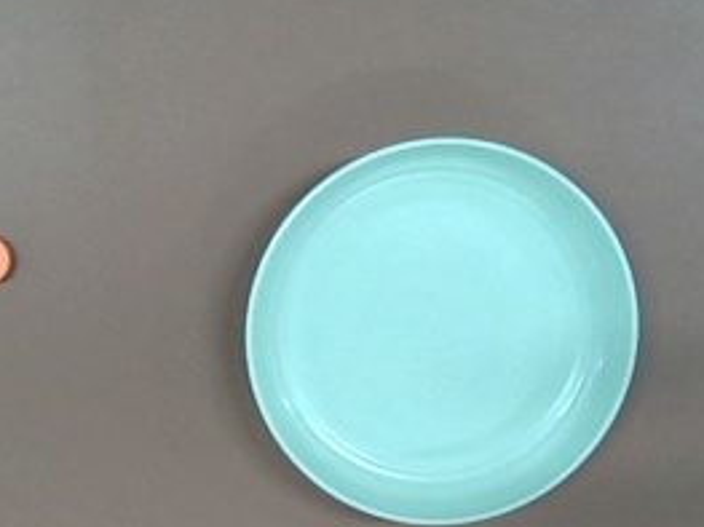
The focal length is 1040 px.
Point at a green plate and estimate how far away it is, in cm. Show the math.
Location: (445, 330)
Edge pixels: (244, 331), (638, 331)
Size in the image = 638 - 244 = 394 px
Physical size ≈ 19.8 cm
Depth = focal length · physical size / size in the image = 1040 · 19.8 / 394 = 52.3 cm
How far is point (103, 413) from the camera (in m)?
0.555
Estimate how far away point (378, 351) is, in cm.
54.2
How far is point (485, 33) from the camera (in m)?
0.518
